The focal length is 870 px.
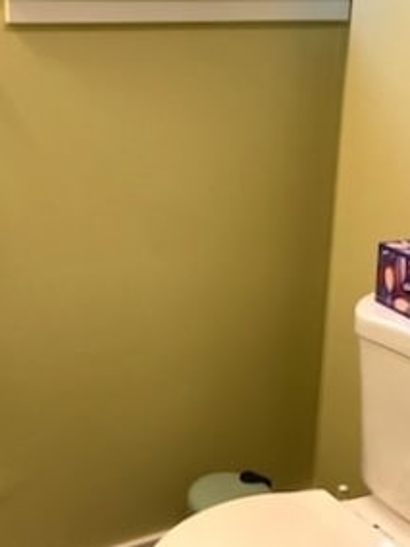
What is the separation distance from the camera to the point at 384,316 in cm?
177

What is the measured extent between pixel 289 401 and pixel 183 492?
38 centimetres

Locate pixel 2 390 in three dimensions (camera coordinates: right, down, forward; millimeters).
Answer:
(-461, 265, 1975)

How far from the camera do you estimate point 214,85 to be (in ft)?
6.74

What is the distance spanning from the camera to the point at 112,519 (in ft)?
7.40

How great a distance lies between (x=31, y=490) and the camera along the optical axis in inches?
82.4

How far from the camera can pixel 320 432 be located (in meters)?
2.47

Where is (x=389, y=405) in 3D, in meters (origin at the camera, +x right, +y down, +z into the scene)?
(0.36, 0.26, 1.78)

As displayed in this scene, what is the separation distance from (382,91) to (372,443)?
0.81 metres

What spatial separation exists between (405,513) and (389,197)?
723 mm

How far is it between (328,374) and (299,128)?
0.67 meters

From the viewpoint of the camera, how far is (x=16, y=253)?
190 centimetres

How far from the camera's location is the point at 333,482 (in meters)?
2.43

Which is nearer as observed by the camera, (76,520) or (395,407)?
(395,407)

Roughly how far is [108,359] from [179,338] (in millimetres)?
201

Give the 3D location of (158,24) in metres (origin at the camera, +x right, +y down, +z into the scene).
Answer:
(-0.10, -0.56, 1.93)

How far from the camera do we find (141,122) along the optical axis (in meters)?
1.98

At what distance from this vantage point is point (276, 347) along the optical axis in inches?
93.5

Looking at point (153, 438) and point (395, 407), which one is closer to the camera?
point (395, 407)

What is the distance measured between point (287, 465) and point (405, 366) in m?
0.88
